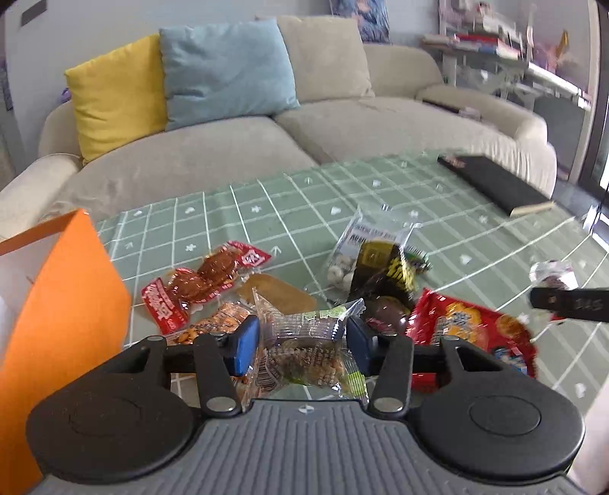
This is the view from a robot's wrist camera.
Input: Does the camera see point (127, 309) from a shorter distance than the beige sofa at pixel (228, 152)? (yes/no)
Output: yes
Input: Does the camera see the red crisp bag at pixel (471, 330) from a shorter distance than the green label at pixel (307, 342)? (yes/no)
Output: no
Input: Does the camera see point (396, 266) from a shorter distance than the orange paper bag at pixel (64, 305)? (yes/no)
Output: no
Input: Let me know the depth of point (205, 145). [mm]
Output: 595 millimetres
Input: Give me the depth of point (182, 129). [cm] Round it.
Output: 75 centimetres
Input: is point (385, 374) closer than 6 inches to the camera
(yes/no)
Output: yes
